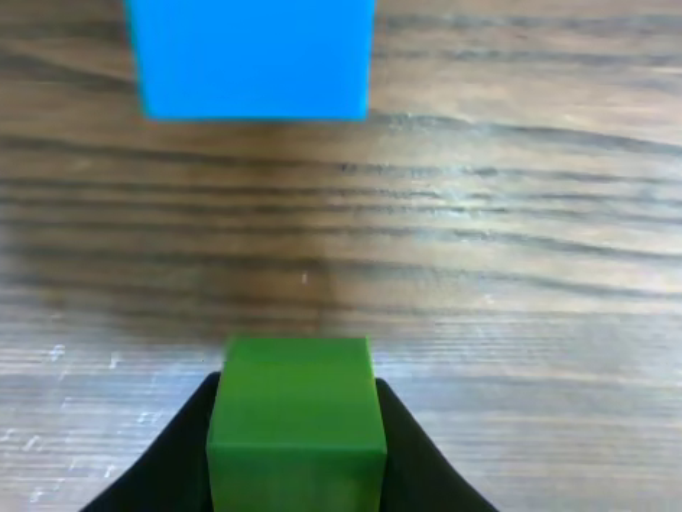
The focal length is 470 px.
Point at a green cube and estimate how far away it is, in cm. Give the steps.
Position in the image: (298, 438)
Edge pixels: (210, 425), (382, 425)
Size in pixels = 382 - 210 = 172 px
True size ≈ 2.7 cm
Distance = focal length * true size / size in pixels = 470 * 2.7 / 172 = 7.4 cm
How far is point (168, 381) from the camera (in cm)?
11.5
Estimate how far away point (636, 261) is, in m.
0.10
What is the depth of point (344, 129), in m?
0.08
